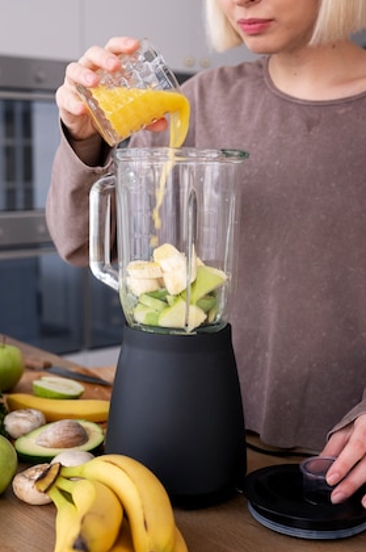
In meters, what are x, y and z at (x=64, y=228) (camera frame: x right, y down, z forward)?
(-0.17, -0.07, 1.11)

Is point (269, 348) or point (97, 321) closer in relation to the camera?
point (269, 348)

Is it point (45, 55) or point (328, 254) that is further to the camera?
point (45, 55)

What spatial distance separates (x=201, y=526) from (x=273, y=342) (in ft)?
1.46

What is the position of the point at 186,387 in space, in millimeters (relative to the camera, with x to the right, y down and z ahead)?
(4, 113, 789)

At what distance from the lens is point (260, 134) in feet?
3.95

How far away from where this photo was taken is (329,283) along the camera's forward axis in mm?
1156

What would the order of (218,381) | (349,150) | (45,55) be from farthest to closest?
(45,55) > (349,150) > (218,381)

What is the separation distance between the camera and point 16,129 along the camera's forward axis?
2.83 metres

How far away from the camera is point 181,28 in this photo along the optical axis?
3.18 m

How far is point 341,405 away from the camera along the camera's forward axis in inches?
47.0

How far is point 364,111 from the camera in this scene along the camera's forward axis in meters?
1.14

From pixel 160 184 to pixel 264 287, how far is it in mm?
386

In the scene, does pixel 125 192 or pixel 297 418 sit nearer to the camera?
pixel 125 192

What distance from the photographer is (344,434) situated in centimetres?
86

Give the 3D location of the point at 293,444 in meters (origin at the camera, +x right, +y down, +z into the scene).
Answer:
(0.17, 0.26, 1.19)

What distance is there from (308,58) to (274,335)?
42 cm

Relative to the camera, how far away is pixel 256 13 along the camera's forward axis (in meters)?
1.06

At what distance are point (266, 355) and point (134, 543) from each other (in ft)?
1.90

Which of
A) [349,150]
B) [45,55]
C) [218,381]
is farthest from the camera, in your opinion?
[45,55]

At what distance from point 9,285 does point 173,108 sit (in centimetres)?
207

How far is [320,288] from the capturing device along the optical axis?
116 cm

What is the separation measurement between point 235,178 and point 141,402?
280 mm
